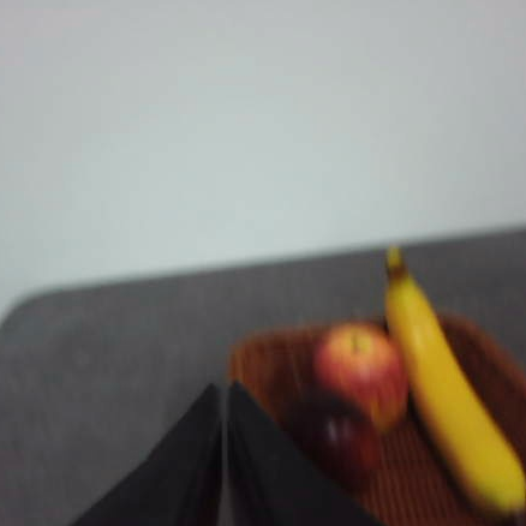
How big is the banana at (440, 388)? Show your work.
Physical span ≈ 17.4 cm
Endpoints: (386, 293), (513, 515)
Span in pixels = √((513 − 386)² + (515 − 293)²) = 256 px
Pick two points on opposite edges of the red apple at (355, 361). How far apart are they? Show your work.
Physical span ≈ 7.0 cm
Endpoints: (324, 338), (406, 399)
Span in pixels = √((406 − 324)² + (399 − 338)²) = 102 px
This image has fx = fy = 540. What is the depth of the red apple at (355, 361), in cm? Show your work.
Distance = focal length × physical span / span in pixels = 540 × 7.0 / 102 = 37.1 cm
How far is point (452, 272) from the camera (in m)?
0.657
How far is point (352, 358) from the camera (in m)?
0.379
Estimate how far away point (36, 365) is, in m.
0.575
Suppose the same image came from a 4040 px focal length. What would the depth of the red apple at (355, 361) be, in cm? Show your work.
Distance = focal length × physical span / span in pixels = 4040 × 7.0 / 102 = 277.3 cm
